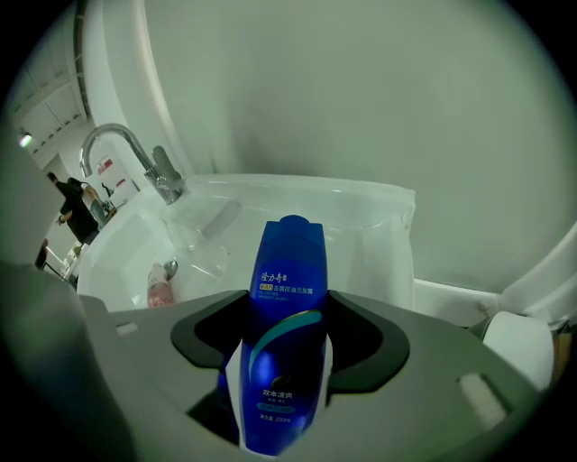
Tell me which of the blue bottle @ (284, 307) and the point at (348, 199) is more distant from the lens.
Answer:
The point at (348, 199).
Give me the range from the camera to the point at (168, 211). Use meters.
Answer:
0.274 m.
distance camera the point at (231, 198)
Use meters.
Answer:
0.247 m.
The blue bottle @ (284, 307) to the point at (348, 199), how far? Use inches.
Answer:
5.6 in.
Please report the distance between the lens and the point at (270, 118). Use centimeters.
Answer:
25.6 cm.
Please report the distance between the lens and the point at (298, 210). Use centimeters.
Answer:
20.2 cm.
